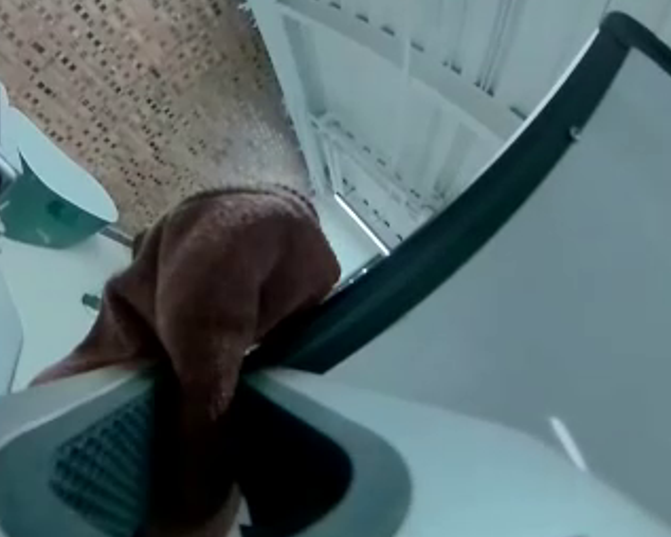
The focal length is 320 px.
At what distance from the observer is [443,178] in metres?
2.838

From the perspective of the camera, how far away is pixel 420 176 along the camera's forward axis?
10.263ft

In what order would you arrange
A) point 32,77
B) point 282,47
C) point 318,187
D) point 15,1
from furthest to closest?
1. point 318,187
2. point 282,47
3. point 32,77
4. point 15,1

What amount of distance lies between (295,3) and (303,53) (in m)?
0.662

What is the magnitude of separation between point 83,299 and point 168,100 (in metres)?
1.745

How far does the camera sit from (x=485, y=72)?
5.338 feet

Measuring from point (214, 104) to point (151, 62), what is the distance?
0.786 m

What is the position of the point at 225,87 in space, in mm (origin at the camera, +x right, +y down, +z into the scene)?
(-859, -1562, 2390)

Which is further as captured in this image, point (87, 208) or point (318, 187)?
point (318, 187)

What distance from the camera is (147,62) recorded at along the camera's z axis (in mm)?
1684

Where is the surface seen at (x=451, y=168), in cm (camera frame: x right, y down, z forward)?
(95.7, -74.9, 262.5)

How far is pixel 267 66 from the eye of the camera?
100.65 inches

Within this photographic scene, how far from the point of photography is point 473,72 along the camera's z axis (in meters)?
1.693

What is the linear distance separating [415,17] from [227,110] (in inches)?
71.64

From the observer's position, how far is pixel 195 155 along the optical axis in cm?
280.2

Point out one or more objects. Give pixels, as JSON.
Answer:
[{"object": "red-brown terry cloth", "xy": [219, 273]}]

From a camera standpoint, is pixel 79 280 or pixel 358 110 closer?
pixel 79 280

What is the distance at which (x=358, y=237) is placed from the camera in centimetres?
533.7
